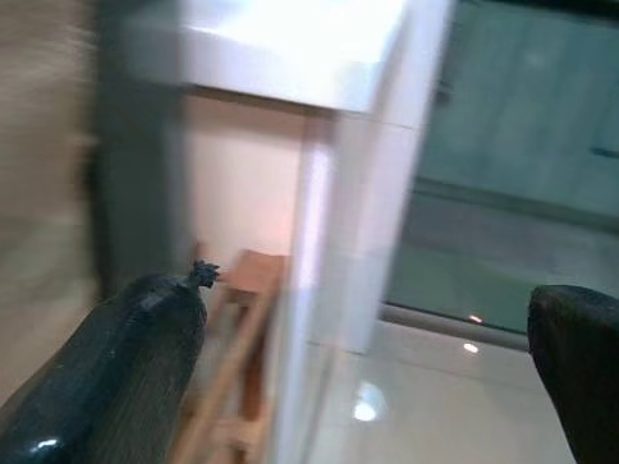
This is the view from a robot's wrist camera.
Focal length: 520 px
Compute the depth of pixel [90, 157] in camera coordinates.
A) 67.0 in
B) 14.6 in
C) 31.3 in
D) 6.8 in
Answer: D)
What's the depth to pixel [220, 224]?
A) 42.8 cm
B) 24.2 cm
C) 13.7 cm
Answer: A)
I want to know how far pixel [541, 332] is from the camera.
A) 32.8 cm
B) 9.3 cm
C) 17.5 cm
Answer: B)
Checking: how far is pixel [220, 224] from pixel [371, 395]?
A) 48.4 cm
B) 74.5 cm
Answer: B)
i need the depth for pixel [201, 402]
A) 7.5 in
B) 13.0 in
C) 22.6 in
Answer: B)
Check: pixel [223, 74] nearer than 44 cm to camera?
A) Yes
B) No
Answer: A)
